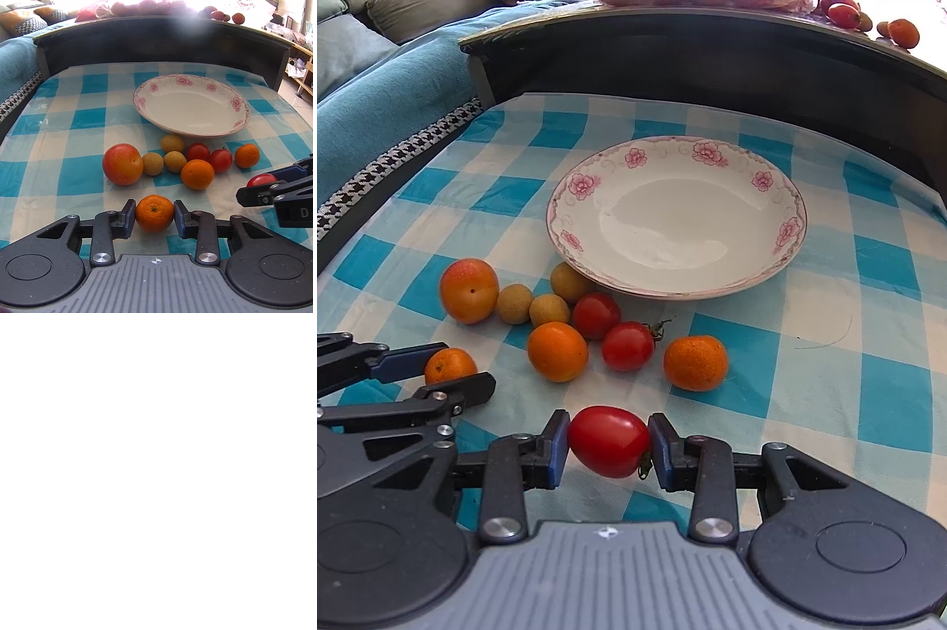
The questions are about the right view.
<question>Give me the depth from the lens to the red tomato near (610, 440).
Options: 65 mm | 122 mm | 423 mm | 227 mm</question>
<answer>122 mm</answer>
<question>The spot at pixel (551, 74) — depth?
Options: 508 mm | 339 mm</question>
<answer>339 mm</answer>
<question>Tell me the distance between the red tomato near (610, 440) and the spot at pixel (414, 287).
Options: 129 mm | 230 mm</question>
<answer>230 mm</answer>
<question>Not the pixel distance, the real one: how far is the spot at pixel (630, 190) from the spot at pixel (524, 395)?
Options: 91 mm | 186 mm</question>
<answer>186 mm</answer>
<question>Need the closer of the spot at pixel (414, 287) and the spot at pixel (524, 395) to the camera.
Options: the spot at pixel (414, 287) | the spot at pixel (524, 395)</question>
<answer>the spot at pixel (524, 395)</answer>
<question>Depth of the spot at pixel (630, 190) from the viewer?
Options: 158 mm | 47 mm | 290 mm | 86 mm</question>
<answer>290 mm</answer>
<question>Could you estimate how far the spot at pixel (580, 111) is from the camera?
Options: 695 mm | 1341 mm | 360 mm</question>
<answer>360 mm</answer>
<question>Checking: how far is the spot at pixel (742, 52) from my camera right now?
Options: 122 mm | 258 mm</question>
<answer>258 mm</answer>
